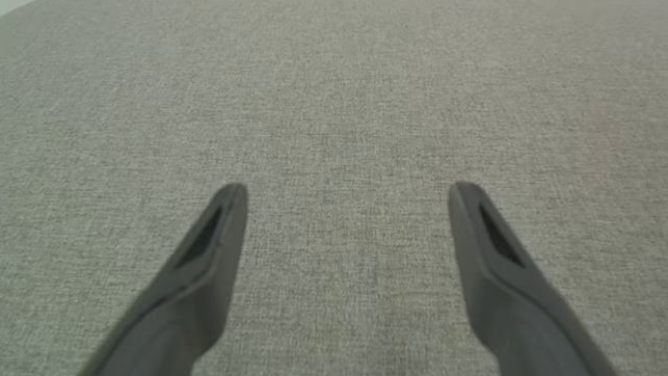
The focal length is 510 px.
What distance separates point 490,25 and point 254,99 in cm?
17.1

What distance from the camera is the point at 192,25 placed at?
33.6 cm

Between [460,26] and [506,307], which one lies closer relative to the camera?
[506,307]

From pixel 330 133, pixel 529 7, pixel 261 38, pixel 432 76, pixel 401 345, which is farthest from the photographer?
pixel 529 7

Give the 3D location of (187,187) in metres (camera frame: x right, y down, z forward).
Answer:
(-0.062, 0.000, 0.212)

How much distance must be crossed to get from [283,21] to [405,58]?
0.097 m

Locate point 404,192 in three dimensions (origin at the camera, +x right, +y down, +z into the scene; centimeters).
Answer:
(2.9, 0.2, 20.7)

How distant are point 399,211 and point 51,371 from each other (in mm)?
133

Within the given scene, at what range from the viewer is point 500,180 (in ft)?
0.692

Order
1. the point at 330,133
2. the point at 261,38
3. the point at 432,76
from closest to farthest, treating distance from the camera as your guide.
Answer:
the point at 330,133, the point at 432,76, the point at 261,38

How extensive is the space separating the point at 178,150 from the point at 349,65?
10.8 cm

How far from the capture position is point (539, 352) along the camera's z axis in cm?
6.9

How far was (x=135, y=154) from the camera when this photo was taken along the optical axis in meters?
0.230

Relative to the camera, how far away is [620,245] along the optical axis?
7.32 inches

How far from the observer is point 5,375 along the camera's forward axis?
159 millimetres

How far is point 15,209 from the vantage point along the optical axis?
20.8 cm

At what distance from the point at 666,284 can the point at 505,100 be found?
0.379 feet

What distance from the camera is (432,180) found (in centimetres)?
21.1

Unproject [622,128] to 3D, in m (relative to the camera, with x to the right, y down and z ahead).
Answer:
(0.137, -0.028, 0.235)

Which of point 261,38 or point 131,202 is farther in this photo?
point 261,38

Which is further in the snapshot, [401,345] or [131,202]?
[131,202]

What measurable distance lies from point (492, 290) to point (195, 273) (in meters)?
0.048

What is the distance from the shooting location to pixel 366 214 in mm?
199
